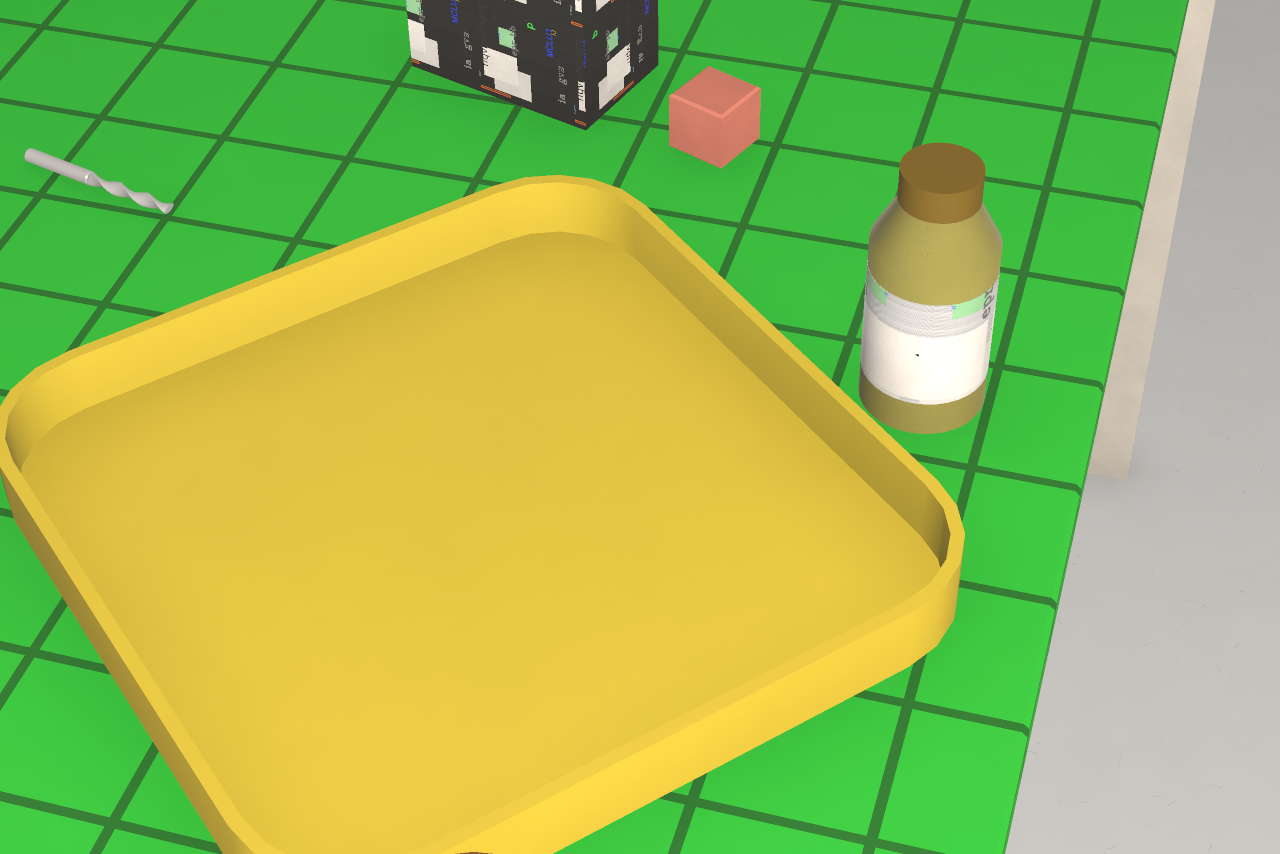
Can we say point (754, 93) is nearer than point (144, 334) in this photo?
No

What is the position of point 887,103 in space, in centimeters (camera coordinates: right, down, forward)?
(10.9, -14.3, 101.3)

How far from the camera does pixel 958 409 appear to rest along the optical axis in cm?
85.3

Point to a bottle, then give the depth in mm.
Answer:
[930,294], 812 mm

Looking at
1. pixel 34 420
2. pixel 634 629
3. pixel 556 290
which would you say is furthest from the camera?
pixel 556 290

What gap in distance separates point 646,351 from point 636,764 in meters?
0.22

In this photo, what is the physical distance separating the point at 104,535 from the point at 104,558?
12mm

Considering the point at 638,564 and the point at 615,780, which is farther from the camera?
the point at 638,564

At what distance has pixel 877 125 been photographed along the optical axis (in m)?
1.00

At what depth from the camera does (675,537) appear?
816mm

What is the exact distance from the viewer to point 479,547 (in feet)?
2.67

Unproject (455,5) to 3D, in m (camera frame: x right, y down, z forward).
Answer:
(-0.080, -0.183, 0.999)

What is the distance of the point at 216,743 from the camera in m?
0.75

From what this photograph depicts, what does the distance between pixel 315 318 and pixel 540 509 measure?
14.1cm

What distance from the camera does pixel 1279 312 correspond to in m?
1.87

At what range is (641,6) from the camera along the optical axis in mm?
1002

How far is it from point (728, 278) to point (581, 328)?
6.8cm

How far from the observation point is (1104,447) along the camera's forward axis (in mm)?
1717
